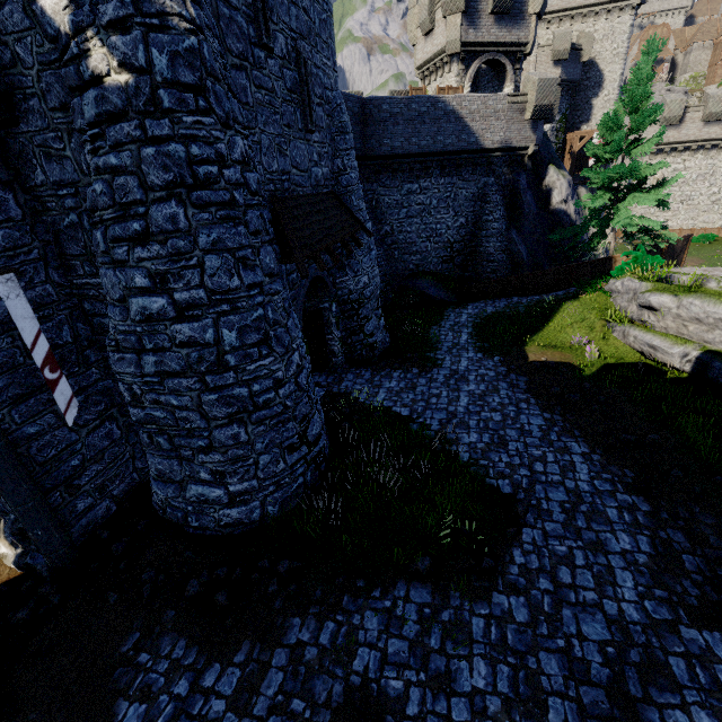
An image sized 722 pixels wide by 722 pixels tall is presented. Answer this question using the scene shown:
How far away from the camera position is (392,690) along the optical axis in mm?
5309

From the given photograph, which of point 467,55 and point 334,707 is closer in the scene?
point 334,707

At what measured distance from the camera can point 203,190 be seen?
6059 mm

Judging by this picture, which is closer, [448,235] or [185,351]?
[185,351]

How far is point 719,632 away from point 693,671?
3.04ft

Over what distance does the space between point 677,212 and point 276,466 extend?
44039mm

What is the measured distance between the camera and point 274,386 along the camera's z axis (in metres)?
7.53

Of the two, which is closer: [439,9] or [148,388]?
[148,388]

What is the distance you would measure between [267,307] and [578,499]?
7865mm

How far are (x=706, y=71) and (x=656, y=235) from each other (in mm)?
74200

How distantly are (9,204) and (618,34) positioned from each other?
49.7 metres

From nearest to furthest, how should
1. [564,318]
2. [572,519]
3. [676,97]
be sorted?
[572,519] < [564,318] < [676,97]

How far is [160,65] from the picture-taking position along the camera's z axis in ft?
17.3

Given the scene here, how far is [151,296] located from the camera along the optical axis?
6262 millimetres

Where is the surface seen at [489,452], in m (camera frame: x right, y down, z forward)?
(3.38, 2.43, 9.52)

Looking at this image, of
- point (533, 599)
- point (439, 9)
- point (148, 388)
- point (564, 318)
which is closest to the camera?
point (533, 599)

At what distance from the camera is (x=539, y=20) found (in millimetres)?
34844

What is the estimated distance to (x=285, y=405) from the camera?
309 inches

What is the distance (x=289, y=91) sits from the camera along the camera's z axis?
9.40 meters

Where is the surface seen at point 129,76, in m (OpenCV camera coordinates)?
(-3.40, -4.17, 5.29)

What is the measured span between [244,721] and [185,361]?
5528 millimetres

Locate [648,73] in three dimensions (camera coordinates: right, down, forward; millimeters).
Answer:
(13185, -13185, 16578)

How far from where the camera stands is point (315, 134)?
11133 mm
